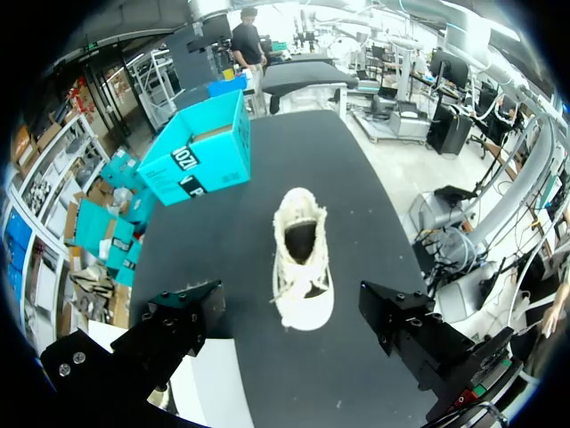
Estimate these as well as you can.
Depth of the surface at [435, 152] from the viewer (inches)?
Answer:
~63.7in
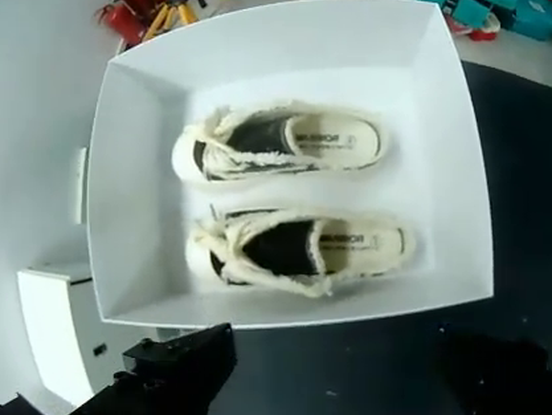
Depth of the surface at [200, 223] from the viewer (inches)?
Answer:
~13.0in
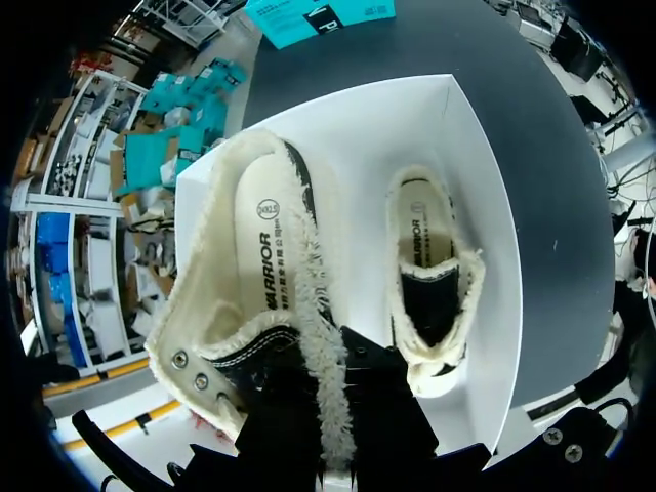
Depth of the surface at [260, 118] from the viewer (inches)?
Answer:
~13.1in
